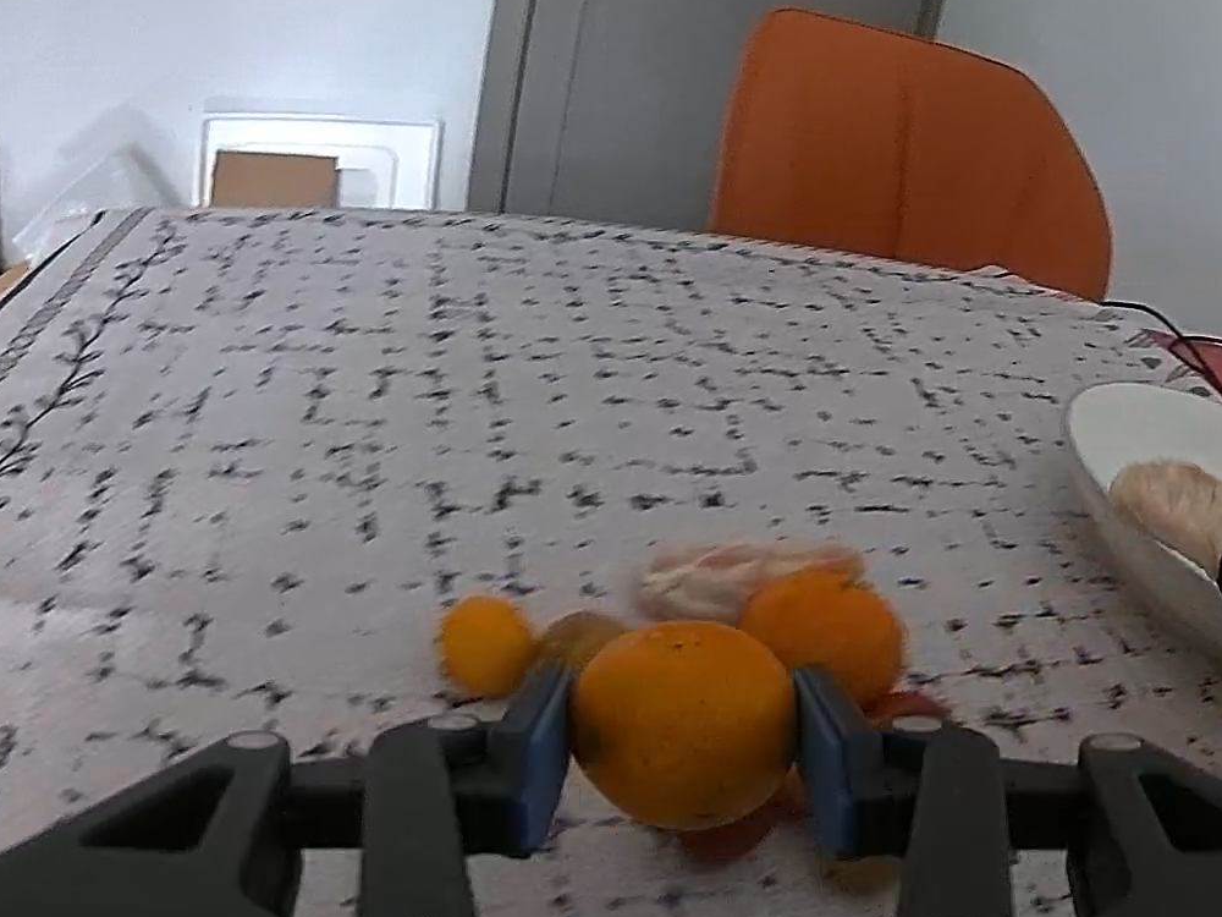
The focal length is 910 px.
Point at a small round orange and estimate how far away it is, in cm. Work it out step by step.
Location: (483, 631)
Edge pixels: (487, 596), (487, 697)
Size in pixels = 697 − 596 = 101 px
True size ≈ 2.5 cm
Depth = focal length × true size / size in pixels = 910 × 2.5 / 101 = 22.5 cm
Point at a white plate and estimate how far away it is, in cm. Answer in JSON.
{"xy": [1113, 427], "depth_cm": 36.5}
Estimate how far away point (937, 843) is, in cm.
7.5
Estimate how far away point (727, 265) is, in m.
0.524
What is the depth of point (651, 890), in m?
0.176
